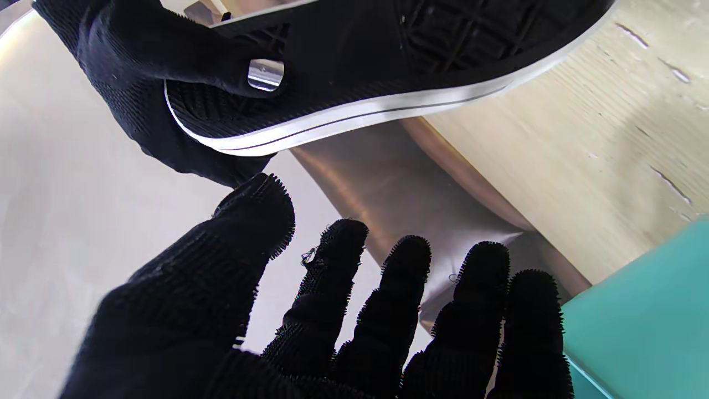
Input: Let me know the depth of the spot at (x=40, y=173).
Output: 59.1 cm.
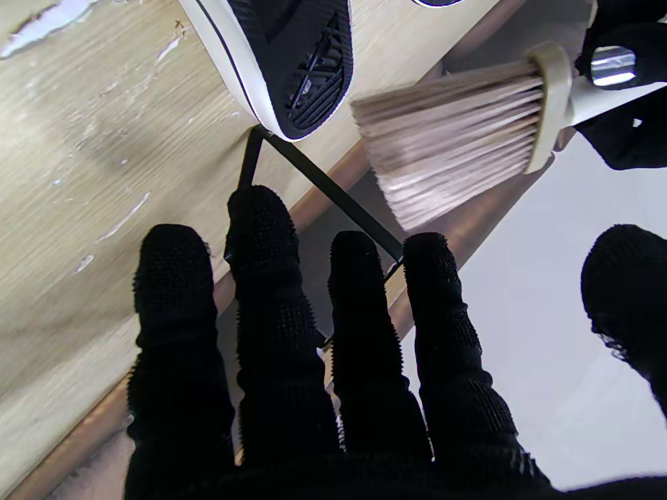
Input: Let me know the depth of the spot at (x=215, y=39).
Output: 14.6 cm.
